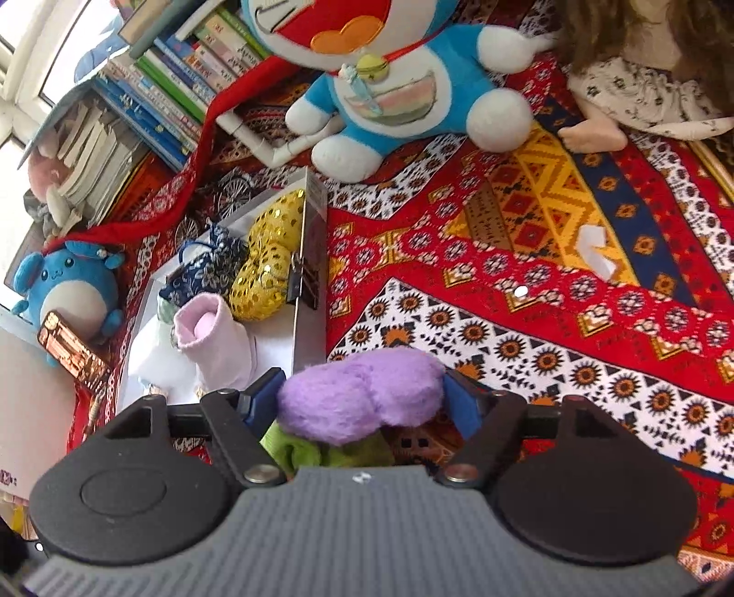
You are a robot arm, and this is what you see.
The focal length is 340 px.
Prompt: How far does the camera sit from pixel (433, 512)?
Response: 4.6 centimeters or so.

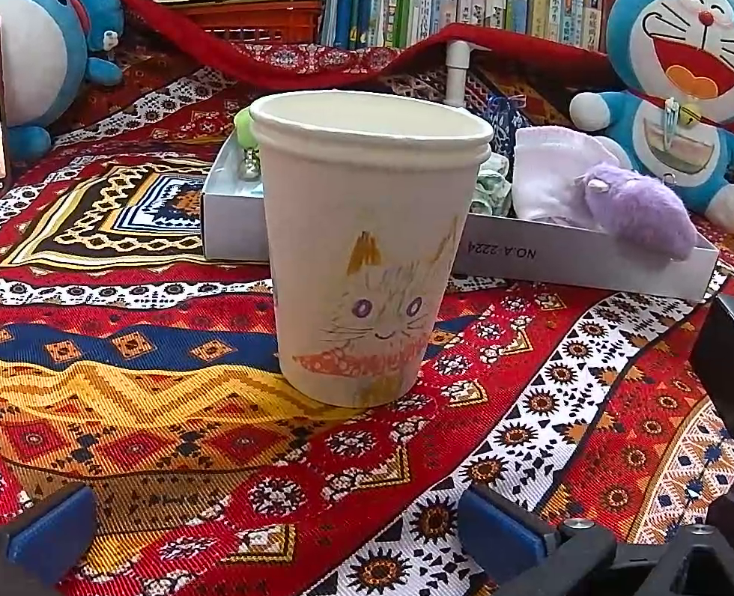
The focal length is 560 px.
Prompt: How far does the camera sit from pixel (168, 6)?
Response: 48.7 centimeters or so.

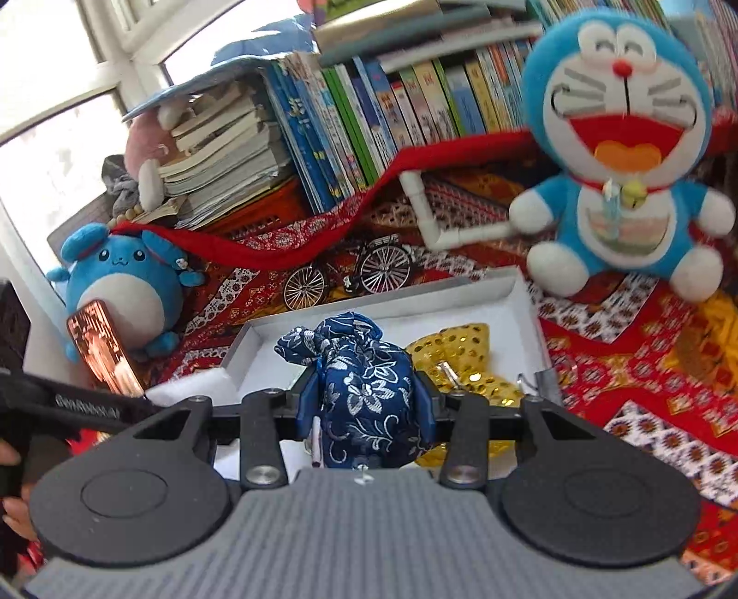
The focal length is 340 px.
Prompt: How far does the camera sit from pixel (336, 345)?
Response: 13.6 centimeters or so.

